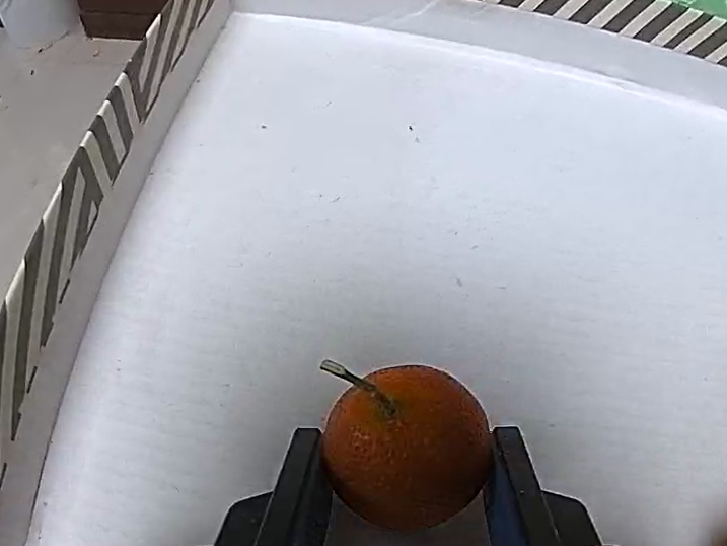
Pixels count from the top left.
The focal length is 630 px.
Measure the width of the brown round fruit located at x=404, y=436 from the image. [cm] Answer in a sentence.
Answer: I'd say 3.0 centimeters.
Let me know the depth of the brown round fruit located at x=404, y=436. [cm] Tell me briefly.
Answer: 10.3 centimeters from the camera.
